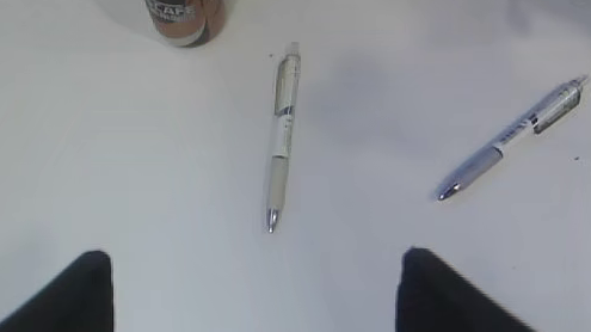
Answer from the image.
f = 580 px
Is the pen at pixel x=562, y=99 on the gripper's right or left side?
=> right
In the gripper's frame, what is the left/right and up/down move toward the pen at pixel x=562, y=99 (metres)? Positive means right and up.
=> [0.23, -0.06]
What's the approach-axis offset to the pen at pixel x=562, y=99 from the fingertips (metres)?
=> 0.31
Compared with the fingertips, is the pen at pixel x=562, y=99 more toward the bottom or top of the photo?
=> top
